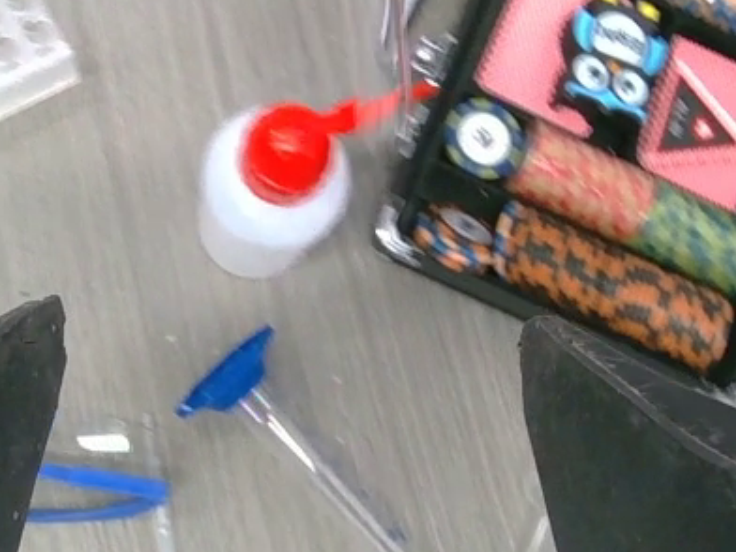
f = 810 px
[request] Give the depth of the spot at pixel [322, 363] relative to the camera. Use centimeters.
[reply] 41.2
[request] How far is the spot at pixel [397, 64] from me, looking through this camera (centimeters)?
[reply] 44.4
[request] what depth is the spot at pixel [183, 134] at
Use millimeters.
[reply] 412
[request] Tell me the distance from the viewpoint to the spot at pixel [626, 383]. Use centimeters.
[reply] 10.8
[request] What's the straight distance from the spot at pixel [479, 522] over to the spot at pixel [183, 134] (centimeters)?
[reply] 24.8
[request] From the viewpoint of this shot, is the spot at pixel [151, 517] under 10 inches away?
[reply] No
